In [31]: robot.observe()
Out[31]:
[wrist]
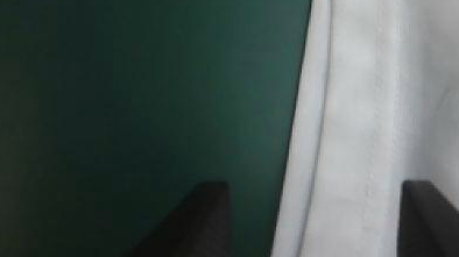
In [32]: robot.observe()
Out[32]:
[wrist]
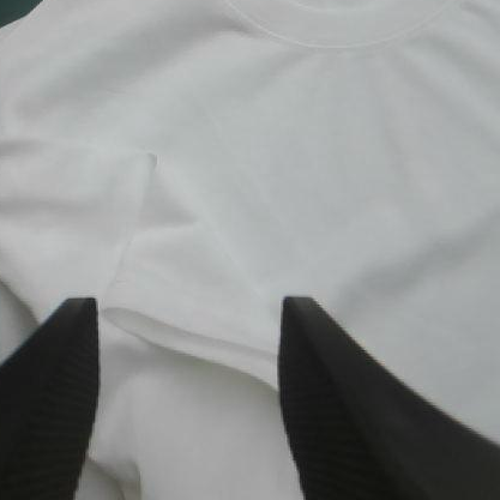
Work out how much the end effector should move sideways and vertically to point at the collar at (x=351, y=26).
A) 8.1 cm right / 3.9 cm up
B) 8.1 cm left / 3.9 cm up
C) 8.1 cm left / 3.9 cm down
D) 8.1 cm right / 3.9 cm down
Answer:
A
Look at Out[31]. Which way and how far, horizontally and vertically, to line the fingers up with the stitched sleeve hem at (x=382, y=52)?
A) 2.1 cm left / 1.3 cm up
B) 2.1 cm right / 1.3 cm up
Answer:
B
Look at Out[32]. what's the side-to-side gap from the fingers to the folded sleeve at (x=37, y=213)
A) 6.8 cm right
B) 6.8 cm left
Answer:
B
